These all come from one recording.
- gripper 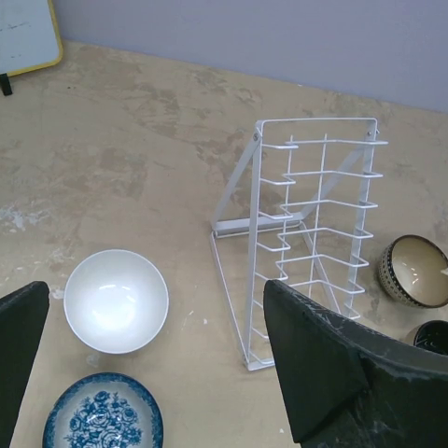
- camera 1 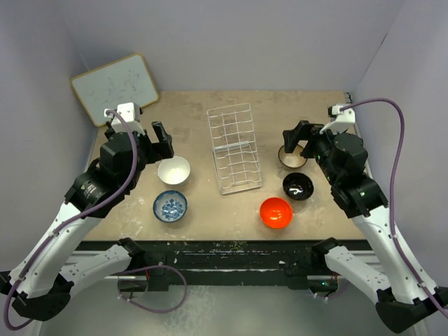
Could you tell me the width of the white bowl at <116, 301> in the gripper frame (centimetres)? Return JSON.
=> {"estimate_cm": 11.9}
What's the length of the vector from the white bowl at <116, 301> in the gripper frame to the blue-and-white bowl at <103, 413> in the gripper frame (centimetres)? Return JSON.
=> {"estimate_cm": 12.5}
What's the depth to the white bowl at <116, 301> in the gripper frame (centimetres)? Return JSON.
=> {"estimate_cm": 44.2}
